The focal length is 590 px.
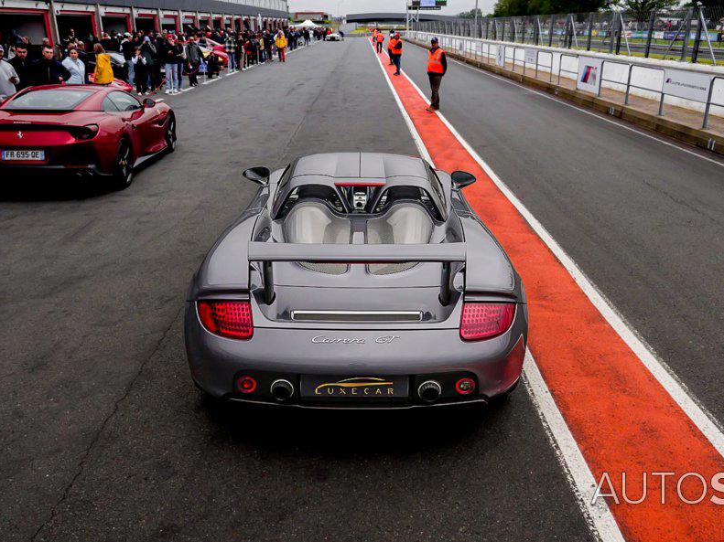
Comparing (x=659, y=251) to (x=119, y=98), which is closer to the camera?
(x=659, y=251)

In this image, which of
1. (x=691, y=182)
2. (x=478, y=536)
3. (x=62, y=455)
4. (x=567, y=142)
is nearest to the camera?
(x=478, y=536)

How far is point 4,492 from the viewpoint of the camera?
2864 millimetres

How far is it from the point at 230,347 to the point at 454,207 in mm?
2062

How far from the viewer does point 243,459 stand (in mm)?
3084

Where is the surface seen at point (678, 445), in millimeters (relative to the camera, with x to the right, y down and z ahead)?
(1732, 955, 3198)

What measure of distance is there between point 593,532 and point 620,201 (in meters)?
6.11

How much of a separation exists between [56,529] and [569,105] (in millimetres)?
17918

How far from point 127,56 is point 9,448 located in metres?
19.6

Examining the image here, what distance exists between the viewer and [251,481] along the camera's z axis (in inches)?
115

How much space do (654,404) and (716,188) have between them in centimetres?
641

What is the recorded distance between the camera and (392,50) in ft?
88.5

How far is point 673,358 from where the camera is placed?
4.05 meters

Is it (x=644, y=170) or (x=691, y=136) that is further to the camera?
(x=691, y=136)

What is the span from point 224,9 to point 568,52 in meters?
43.3

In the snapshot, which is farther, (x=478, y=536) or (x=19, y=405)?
(x=19, y=405)

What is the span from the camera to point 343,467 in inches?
119

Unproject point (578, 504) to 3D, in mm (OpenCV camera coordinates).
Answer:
(1022, 1102, 2766)

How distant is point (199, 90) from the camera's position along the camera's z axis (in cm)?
2134

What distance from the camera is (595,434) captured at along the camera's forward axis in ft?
10.8

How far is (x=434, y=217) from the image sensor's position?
3.85 metres

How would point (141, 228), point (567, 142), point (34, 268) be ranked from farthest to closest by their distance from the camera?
1. point (567, 142)
2. point (141, 228)
3. point (34, 268)

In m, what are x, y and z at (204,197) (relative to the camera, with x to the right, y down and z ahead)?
(-2.11, -0.99, 8.05)
